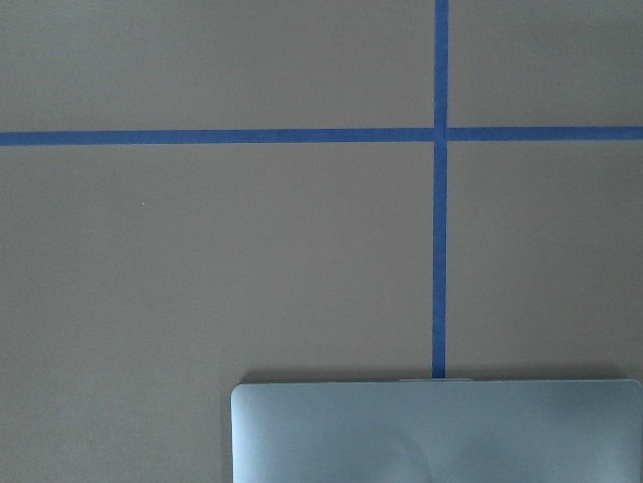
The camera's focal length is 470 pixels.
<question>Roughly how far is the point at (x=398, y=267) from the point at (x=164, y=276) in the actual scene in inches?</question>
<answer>7.0 inches</answer>
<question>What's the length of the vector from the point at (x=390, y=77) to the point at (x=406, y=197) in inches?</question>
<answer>3.5 inches</answer>
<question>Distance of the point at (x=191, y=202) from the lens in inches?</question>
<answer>13.9 inches</answer>
